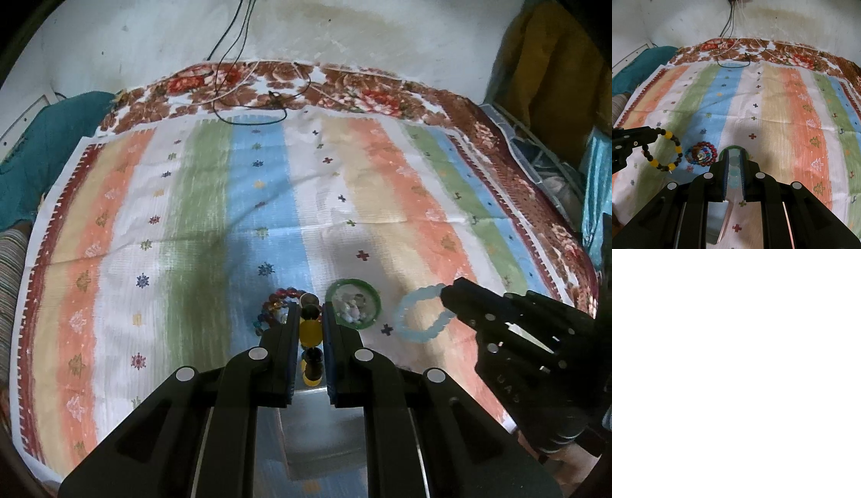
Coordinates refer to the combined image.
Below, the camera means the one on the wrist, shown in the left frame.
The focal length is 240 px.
Input: what is distance of the striped cloth at column 198, row 215 to the camera
[centimetres] Return JSON.
Output: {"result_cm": 34.7}
Input: Depth estimate for the spot at pixel column 435, row 274, please. [centimetres] Return JSON.
Output: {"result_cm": 34.9}
Input: So how far away from us is the spot at pixel column 191, row 296 in this picture (centimetres)? Return JSON.
Output: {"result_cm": 27.7}
Input: Along the viewing direction, how far away is the spot at pixel column 184, row 329 (centimetres)? Return JSON.
Output: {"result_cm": 25.1}
Input: What's the distance to the spot at pixel column 472, row 348 from the camera position (centimetres)? Return JSON.
Output: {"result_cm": 28.3}
Input: Say how far the striped cloth at column 198, row 215 is from the spot at pixel column 277, row 186. [centimetres] Return JSON.
Output: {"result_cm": 14.5}
Input: Please report the distance between the lens and the spot at pixel column 263, row 266. [centimetres] Return JSON.
Output: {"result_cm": 31.8}
Input: Tell me the distance from the viewpoint to the spot at pixel column 174, row 220. [centimetres] Return JSON.
Output: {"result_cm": 33.4}
